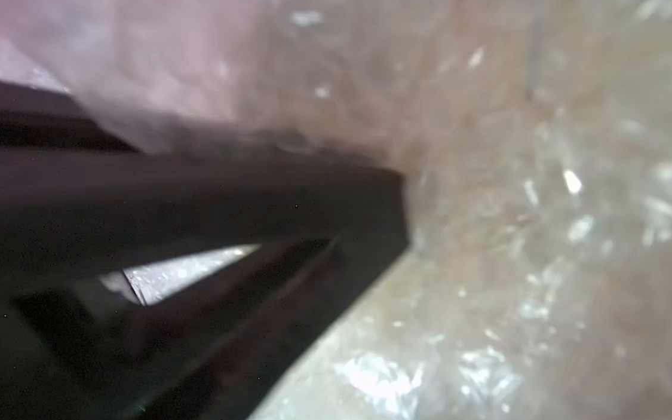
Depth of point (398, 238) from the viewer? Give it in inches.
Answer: 3.0
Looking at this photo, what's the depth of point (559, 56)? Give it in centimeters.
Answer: 5.5
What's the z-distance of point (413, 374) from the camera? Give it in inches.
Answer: 3.4
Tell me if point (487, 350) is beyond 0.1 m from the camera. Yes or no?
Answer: No.
